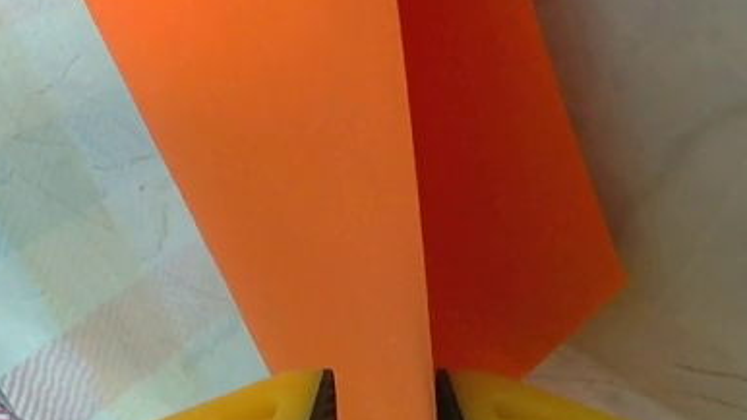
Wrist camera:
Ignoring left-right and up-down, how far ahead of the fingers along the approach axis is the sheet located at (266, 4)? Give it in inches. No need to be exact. Roughly 1 inch.
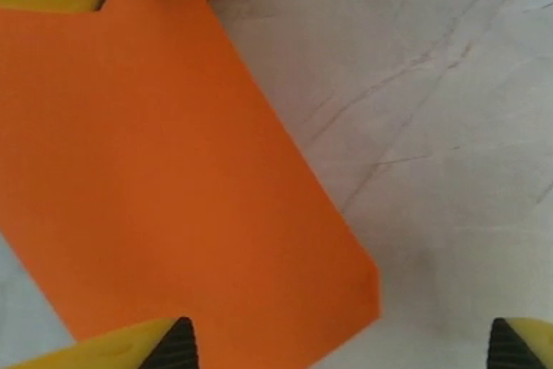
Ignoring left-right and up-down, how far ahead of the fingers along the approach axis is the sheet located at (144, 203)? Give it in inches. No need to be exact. Roughly 2 inches.
